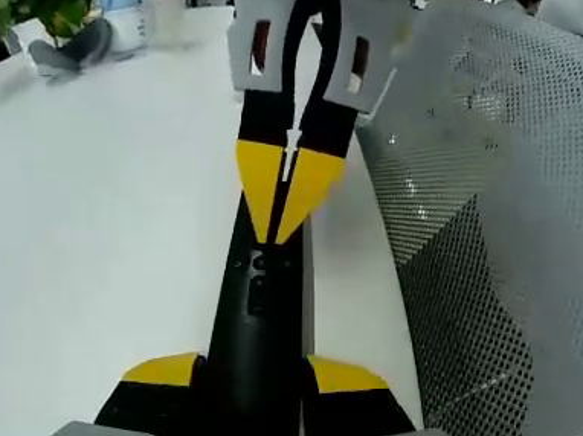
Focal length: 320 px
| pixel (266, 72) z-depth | 13 cm |
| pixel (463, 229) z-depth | 20 cm |
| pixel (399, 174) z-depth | 26 cm |
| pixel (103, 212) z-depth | 19 cm |
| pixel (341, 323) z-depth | 15 cm |
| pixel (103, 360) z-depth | 12 cm |
